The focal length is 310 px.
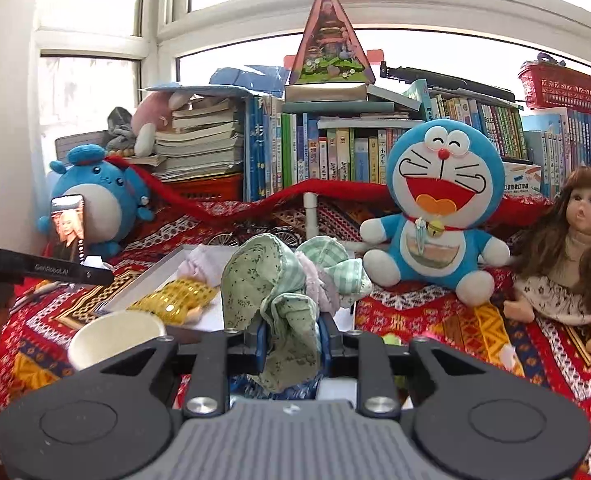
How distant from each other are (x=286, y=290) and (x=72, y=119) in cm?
77.5

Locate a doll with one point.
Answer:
[575,253]

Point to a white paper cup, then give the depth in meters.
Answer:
[116,344], 0.202 meters

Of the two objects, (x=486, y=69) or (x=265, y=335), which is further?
(x=486, y=69)

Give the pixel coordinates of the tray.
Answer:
(160,276)

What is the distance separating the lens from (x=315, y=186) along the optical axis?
53.8 centimetres

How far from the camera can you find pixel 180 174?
0.58 meters

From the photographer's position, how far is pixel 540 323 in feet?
0.97

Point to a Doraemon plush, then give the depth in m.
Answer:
(440, 212), 0.365 m

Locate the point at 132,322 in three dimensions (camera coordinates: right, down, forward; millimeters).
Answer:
(-128, 64, 209)

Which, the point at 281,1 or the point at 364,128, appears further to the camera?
the point at 281,1

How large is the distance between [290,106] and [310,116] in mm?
44

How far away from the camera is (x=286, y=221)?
2.019ft

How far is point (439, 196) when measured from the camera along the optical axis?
1.172ft

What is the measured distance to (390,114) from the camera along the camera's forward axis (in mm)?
519

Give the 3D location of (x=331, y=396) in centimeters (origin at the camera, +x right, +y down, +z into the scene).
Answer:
(2.7, 11.6, 20.5)

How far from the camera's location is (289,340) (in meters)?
0.12

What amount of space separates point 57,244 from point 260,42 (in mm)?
711

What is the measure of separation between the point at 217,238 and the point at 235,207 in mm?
70

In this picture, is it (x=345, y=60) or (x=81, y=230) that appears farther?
(x=345, y=60)

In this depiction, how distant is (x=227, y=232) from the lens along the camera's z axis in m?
0.59
